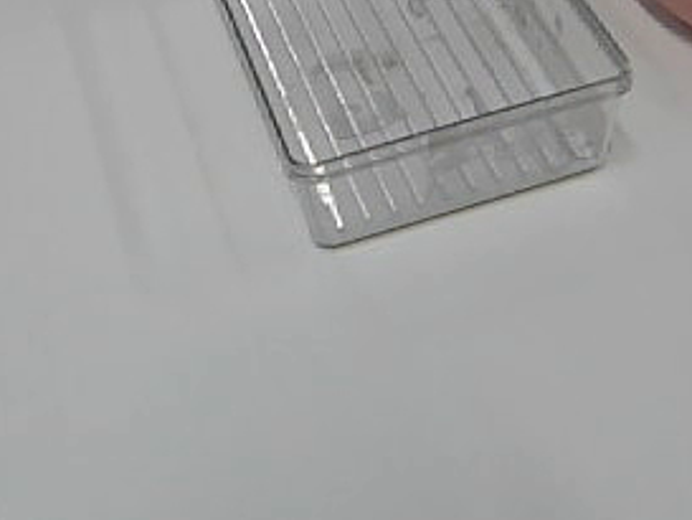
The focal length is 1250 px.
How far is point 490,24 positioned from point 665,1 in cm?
7.6

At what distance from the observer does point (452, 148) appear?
0.46 m

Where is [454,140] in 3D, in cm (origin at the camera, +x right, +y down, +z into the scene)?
(3.9, -4.3, 44.8)

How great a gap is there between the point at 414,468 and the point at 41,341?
146mm

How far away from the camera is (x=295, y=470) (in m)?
0.41

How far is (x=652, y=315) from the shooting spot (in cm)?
44.2

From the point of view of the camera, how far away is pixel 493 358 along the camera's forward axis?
0.43 meters

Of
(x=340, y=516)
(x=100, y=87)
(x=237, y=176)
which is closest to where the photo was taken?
(x=340, y=516)

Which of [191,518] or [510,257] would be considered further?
[510,257]

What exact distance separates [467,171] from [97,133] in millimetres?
162

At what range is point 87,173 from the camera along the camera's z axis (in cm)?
51.2

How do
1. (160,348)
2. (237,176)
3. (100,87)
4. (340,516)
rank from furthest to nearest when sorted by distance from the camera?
1. (100,87)
2. (237,176)
3. (160,348)
4. (340,516)

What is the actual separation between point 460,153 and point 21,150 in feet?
0.61

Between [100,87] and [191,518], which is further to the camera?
[100,87]

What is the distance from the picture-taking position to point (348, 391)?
43.1 cm

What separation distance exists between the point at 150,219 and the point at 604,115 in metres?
0.18

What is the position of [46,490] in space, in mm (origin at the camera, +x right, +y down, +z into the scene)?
(-98, 76, 416)

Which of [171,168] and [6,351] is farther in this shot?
[171,168]

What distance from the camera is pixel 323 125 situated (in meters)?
0.52

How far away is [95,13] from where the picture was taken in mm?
580

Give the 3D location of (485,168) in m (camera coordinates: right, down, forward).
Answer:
(0.053, -0.035, 0.470)

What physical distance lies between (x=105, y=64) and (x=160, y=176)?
0.08m

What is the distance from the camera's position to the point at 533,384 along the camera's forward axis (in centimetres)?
42.7
